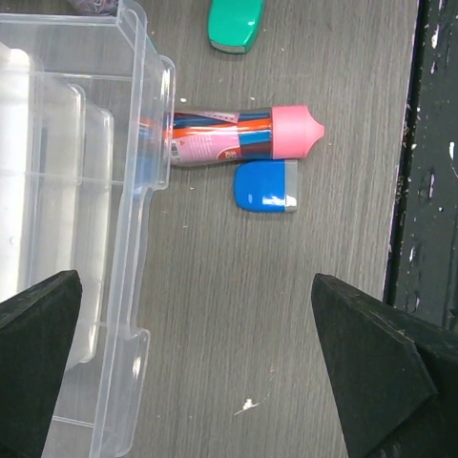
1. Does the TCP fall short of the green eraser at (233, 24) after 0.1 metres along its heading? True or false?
true
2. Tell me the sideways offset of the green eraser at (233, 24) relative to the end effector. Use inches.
1.2 inches right
